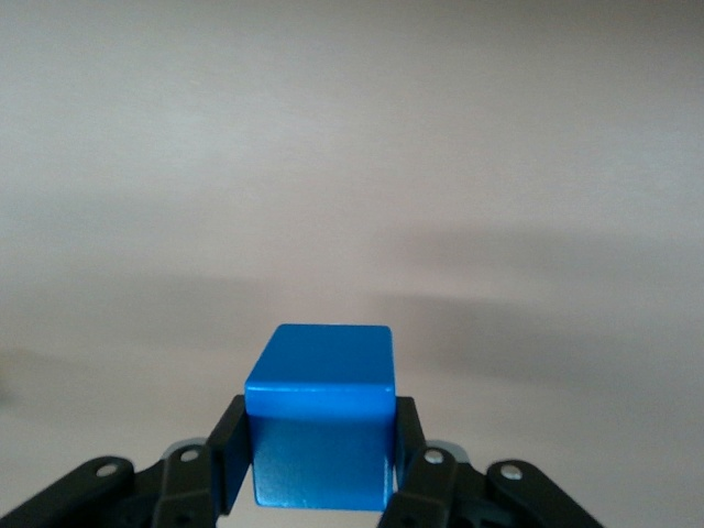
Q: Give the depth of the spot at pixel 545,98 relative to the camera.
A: roughly 0.300 meters
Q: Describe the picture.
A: A black two-fingered gripper holds a blue block above a plain pale surface with soft shadows.
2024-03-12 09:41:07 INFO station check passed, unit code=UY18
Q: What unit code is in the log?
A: UY18
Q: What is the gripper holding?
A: The gripper is holding a blue block between its two fingers.
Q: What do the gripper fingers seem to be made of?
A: Black plastic or metal
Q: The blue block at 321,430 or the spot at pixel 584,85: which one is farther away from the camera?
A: the spot at pixel 584,85
